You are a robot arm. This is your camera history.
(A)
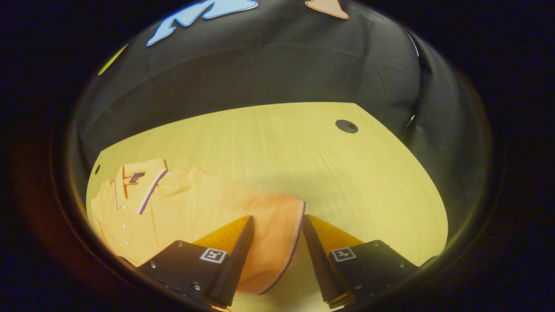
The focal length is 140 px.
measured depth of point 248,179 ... 7 inches
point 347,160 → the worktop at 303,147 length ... 3 inches
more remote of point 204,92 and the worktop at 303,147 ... Point 204,92
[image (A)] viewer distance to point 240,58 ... 9 inches
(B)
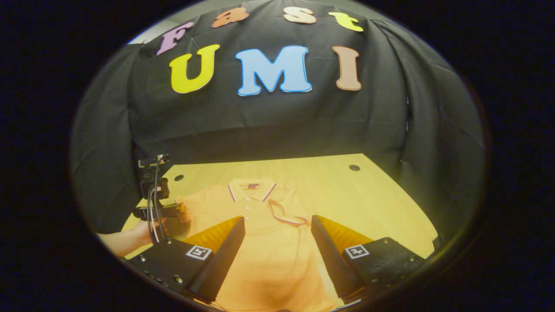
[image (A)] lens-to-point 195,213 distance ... 5 inches
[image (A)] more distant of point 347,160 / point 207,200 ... Point 347,160
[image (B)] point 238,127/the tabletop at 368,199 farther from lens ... Point 238,127
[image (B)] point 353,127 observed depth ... 25 inches
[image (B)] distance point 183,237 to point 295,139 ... 25 inches
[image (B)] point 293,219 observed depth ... 13 inches
